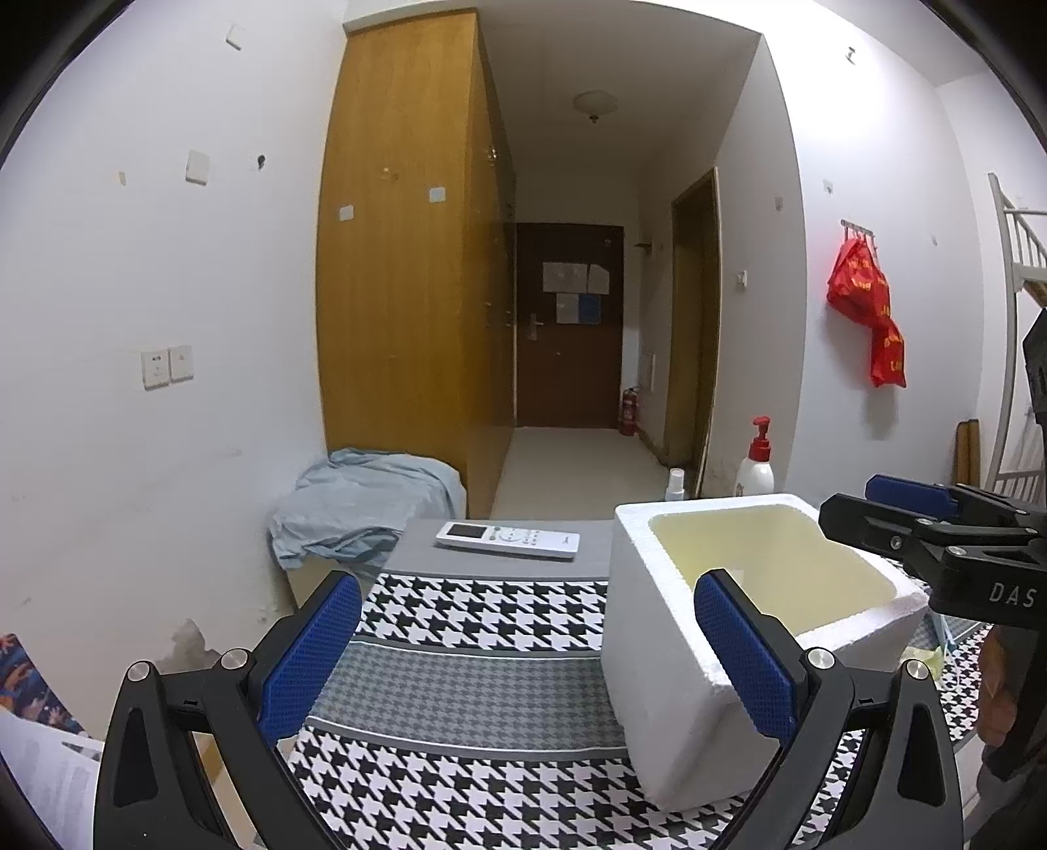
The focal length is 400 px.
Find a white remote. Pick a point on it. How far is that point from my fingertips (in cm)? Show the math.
Where the fingertips would meet: at (525, 559), depth ≈ 13.1 cm
White remote: at (459, 535), depth ≈ 53.6 cm
Forward = object depth - fingertip depth = 53.6 - 13.1 = 40.5 cm
Right of the fingertips ≈ -9.0 cm
Down from the fingertips ≈ 7.5 cm
Distance = √(forward² + right² + down²) = √(40.5² + (-9.0)² + 7.5²) = 42.2 cm
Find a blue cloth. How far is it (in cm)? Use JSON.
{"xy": [347, 512], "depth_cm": 113.0}
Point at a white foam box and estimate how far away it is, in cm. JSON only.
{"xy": [695, 748], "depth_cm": 14.4}
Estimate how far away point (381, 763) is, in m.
0.22
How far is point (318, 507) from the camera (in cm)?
114.9
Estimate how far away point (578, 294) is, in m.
3.63
